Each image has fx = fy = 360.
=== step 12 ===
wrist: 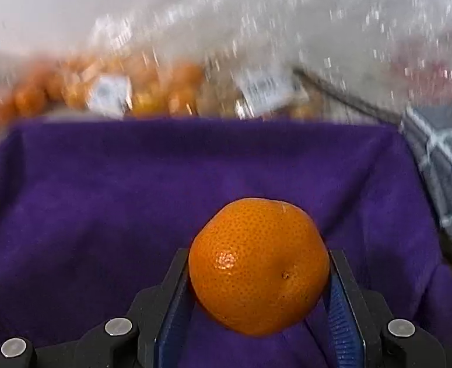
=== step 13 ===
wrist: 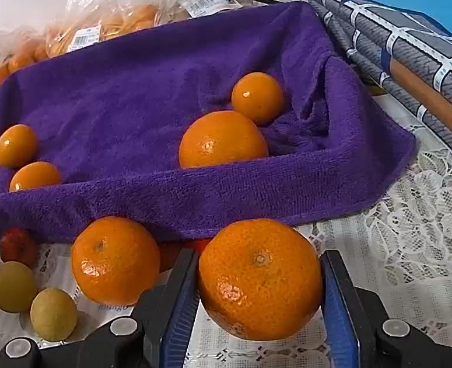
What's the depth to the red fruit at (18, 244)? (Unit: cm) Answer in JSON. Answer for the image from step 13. {"estimate_cm": 18}
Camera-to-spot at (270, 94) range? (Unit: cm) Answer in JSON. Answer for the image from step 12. {"estimate_cm": 28}
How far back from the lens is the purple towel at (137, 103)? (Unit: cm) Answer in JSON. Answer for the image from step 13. {"estimate_cm": 28}
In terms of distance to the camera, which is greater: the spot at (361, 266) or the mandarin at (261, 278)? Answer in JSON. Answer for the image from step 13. {"estimate": "spot at (361, 266)"}
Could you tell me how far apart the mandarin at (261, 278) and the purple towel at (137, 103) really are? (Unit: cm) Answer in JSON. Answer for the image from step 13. {"estimate_cm": 21}
